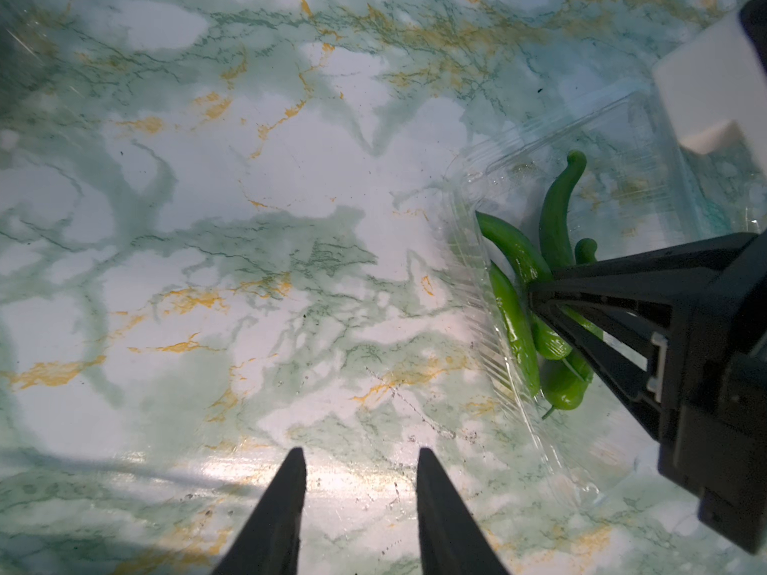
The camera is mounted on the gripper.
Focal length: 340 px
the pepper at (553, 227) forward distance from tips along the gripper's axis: 133mm
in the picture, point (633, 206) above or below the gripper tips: above
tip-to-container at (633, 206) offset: right 197mm; up 23mm; forward 171mm
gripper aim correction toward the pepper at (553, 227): right 121mm; up 21mm
